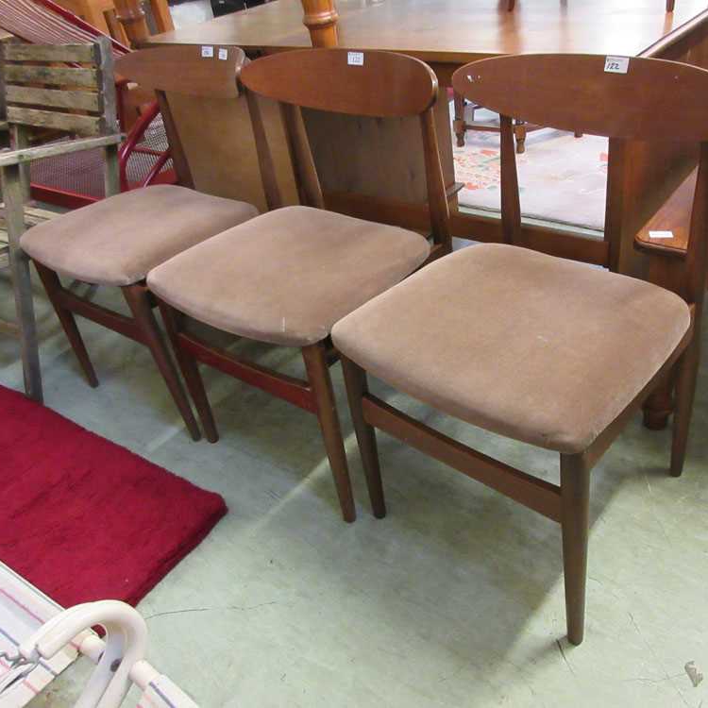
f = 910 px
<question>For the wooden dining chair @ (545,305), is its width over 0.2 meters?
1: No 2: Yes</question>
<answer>2: Yes</answer>
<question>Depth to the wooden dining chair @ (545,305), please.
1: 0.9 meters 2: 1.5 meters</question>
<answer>2: 1.5 meters</answer>
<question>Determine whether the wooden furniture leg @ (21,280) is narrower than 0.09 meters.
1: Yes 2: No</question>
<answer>1: Yes</answer>
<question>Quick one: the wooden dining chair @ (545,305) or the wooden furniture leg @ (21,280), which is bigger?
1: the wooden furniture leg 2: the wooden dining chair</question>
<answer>2: the wooden dining chair</answer>
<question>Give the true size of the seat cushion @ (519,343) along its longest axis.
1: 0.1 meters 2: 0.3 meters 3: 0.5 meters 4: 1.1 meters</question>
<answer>3: 0.5 meters</answer>
